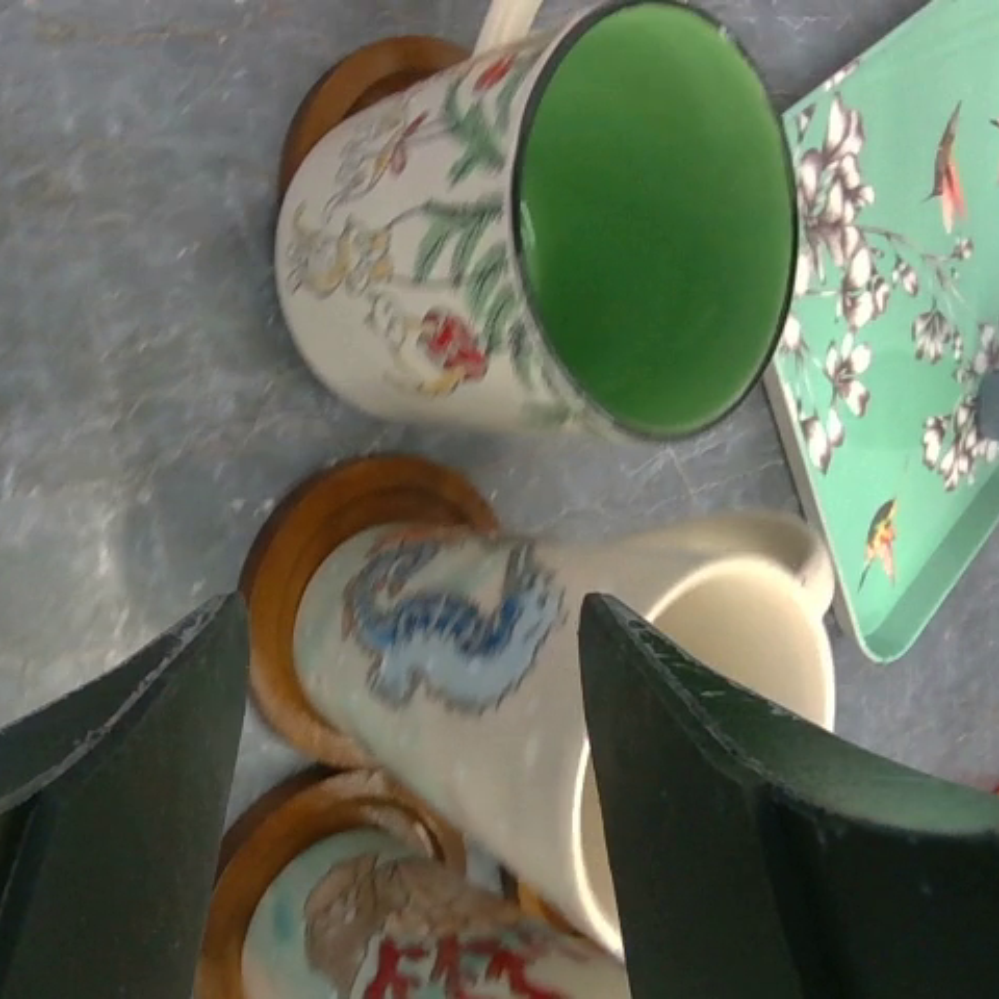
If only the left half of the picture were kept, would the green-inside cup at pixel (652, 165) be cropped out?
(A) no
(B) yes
(B) yes
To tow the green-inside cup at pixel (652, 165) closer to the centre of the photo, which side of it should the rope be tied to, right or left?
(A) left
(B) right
(A) left
